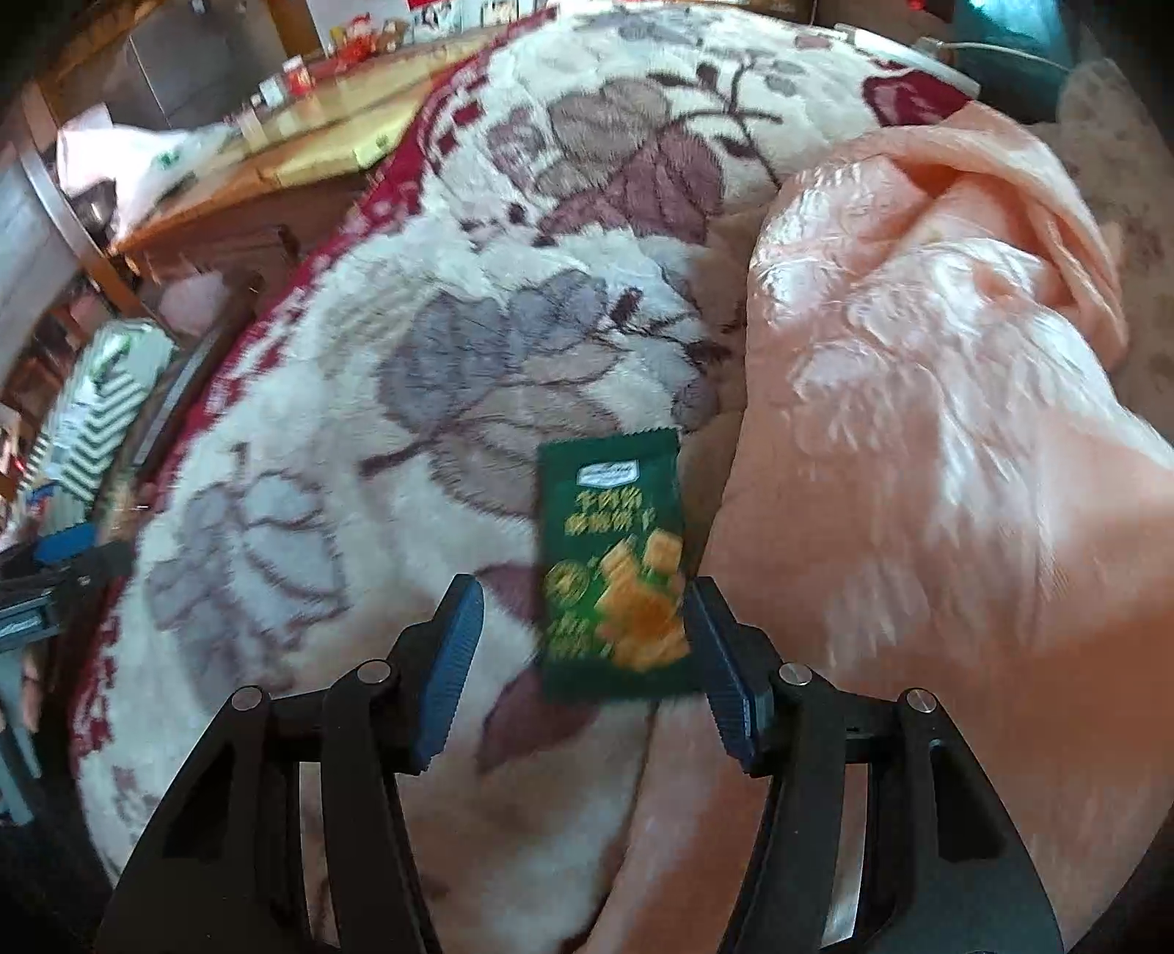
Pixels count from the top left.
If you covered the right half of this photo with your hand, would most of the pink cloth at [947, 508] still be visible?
No

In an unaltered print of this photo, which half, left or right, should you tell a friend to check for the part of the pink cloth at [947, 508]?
Right

